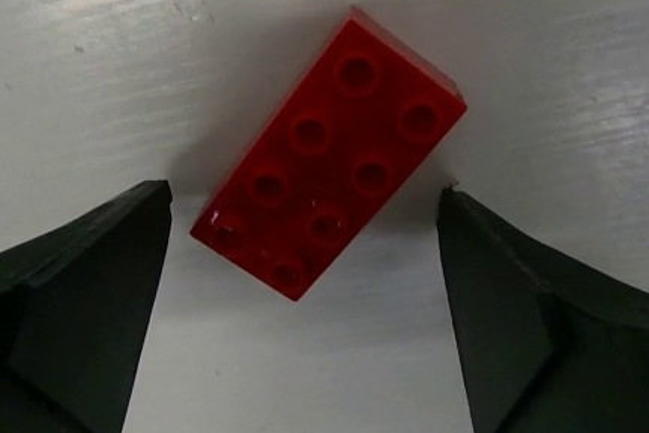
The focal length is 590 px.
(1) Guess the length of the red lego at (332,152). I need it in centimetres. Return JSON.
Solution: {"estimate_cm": 6.4}
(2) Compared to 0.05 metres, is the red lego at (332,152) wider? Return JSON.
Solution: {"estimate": false}
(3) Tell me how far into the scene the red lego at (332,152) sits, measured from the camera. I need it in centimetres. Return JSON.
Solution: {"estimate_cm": 12.9}
